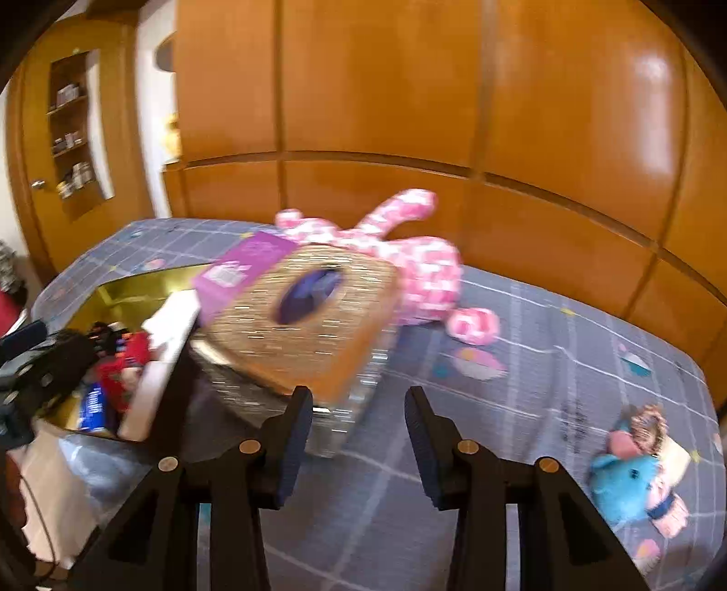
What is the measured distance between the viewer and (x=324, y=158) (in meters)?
0.50

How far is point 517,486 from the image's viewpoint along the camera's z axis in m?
0.06

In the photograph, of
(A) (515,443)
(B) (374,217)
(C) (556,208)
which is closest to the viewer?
(A) (515,443)

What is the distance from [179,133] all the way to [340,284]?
0.77 meters

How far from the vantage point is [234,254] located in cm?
27.4

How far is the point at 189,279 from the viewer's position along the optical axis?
14.58 inches

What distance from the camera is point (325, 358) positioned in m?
0.17

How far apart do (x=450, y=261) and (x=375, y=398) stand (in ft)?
0.52

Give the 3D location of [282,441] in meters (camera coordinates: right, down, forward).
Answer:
(-0.025, 0.044, 0.075)

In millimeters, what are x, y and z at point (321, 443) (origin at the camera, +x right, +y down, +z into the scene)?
(-29, 102, 175)

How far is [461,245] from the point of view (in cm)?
49.4

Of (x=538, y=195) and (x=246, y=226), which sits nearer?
(x=538, y=195)

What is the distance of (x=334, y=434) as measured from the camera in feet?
0.56

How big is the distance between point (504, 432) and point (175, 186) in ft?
3.30

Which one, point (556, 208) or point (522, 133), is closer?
point (522, 133)

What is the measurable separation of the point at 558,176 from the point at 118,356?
2.178ft

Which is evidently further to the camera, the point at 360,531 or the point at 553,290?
the point at 553,290

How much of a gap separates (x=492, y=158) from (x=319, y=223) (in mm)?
300

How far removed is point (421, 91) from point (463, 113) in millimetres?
76

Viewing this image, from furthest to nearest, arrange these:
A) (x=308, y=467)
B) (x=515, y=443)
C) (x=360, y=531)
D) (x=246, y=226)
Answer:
(x=246, y=226) > (x=515, y=443) > (x=308, y=467) > (x=360, y=531)

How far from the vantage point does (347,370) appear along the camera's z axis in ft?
0.56

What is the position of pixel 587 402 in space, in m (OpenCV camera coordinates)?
(0.283, 0.126, 0.250)

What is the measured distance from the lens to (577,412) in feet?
0.79
